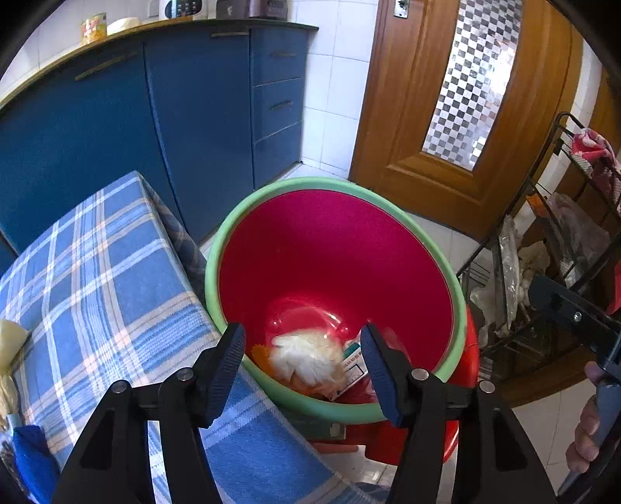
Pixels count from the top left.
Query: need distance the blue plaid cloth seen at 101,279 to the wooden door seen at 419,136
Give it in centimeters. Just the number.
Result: 104.1
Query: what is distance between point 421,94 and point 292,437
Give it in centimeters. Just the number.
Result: 100.9
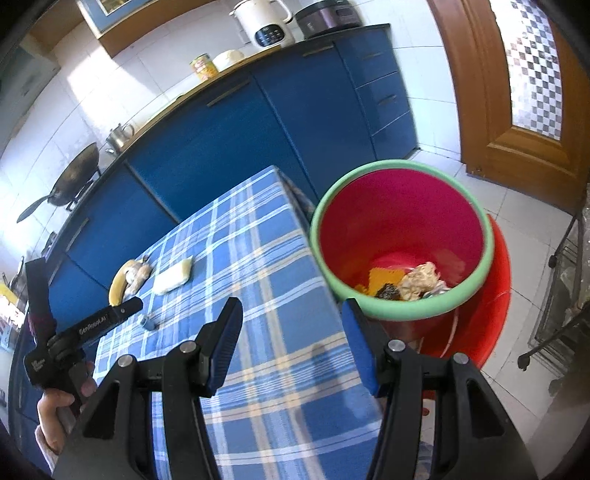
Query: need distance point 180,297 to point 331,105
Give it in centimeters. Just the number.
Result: 81.8
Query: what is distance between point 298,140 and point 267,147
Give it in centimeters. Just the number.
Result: 12.2
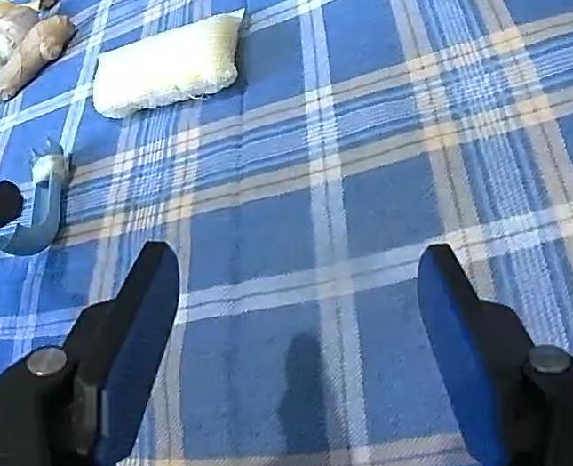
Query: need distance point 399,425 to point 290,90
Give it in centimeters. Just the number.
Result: 15.5
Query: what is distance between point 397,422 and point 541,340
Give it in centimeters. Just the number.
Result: 5.1
